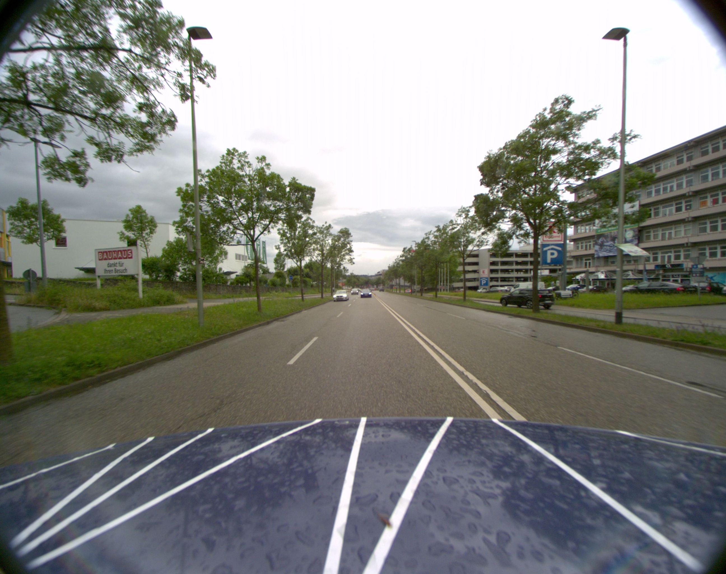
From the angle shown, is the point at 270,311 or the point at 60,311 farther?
the point at 270,311

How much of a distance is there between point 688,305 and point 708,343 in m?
14.9

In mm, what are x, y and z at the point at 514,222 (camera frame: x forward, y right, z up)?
(14271, 8414, 3788)

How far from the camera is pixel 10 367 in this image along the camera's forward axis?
433 centimetres

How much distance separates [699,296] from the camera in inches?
662

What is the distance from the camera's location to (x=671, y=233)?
153ft

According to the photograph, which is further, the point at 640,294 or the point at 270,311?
the point at 640,294

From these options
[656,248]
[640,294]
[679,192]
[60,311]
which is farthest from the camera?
[656,248]

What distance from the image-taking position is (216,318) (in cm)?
1181

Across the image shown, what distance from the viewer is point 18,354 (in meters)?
4.91

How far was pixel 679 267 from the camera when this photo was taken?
44.6 m

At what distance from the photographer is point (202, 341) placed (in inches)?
316

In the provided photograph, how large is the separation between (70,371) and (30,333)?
11.0ft

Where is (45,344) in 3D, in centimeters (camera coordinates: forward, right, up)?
(570, -713, -122)

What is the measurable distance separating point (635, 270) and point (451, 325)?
6484cm

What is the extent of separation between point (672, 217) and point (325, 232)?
202ft

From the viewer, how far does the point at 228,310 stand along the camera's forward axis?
1373cm

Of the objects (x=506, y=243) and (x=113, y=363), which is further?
(x=506, y=243)

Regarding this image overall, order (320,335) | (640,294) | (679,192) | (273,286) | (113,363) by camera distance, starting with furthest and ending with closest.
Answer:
(679,192), (273,286), (640,294), (320,335), (113,363)

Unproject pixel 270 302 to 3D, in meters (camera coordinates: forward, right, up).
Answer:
(19.49, -7.17, -1.00)

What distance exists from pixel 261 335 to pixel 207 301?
1395 cm

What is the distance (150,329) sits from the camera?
8.14 metres

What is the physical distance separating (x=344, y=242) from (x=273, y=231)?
16.6 metres
